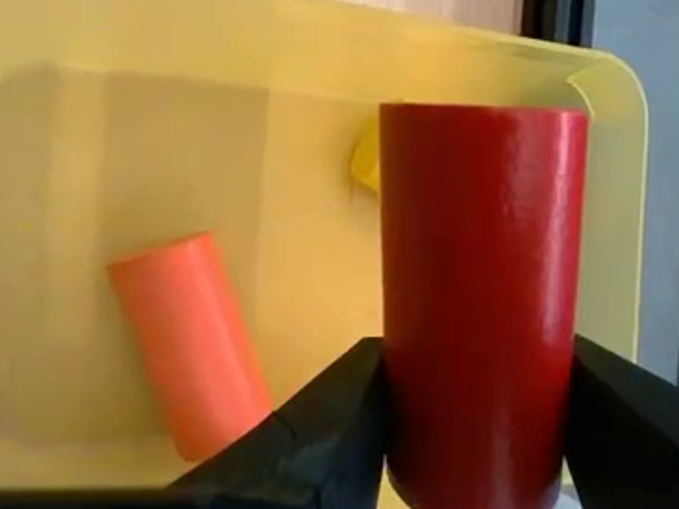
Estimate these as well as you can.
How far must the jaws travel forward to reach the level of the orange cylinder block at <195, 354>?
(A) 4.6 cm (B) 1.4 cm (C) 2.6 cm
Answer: (A)
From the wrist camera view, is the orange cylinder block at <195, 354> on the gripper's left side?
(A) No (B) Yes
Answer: (B)
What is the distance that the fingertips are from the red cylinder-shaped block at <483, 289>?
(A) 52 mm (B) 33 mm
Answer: (B)
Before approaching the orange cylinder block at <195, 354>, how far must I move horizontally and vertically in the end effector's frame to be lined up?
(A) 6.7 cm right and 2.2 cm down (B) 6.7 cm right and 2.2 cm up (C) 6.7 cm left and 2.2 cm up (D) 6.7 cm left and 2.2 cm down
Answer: (D)
